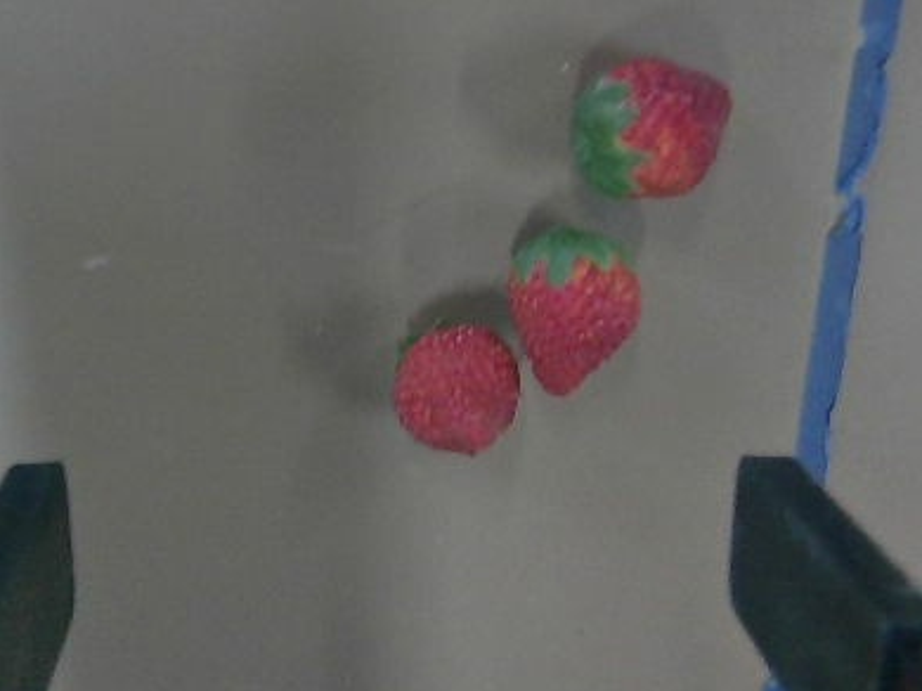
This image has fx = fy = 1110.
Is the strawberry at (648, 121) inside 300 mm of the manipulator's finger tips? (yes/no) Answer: Yes
